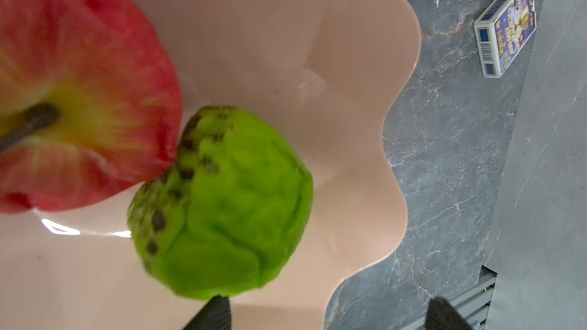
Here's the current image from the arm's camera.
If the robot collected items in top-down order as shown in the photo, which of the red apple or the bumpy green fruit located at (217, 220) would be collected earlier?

the red apple

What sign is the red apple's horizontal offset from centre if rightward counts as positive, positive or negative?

negative

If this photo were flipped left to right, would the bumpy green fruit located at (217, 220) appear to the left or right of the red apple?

left

